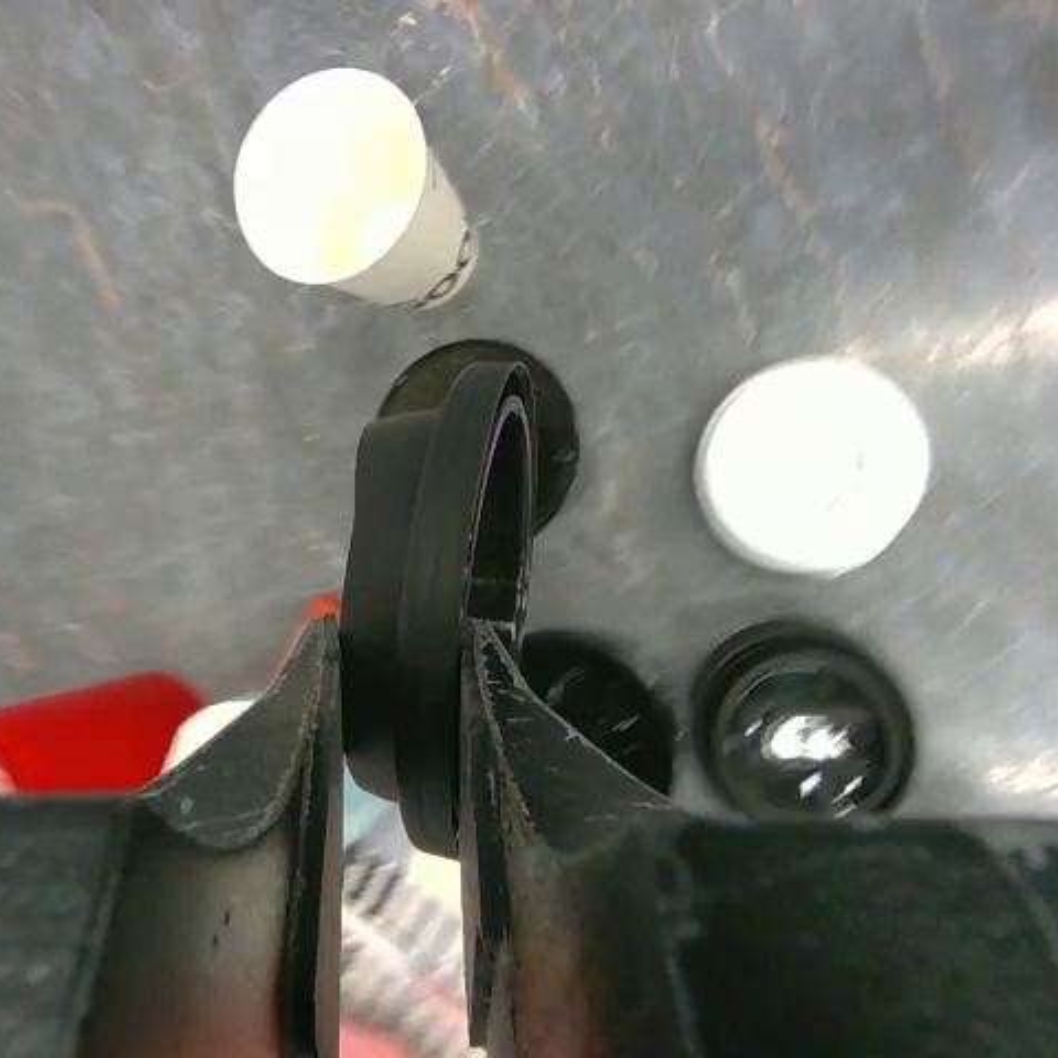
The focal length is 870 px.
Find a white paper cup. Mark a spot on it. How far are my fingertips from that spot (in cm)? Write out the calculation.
Where the fingertips would meet: at (411, 640), depth ≈ 14.9 cm
White paper cup: at (347, 197), depth ≈ 36.8 cm
Forward = object depth − fingertip depth = 36.8 − 14.9 = 21.9 cm
Right of the fingertips ≈ -3.0 cm
Down from the fingertips ≈ -16.1 cm
Total distance = √(forward² + right² + down²) = √(21.9² + (-3.0)² + (-16.1)²) = 27.3 cm
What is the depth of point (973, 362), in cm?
36.6
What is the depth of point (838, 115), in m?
0.385
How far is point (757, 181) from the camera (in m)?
0.398
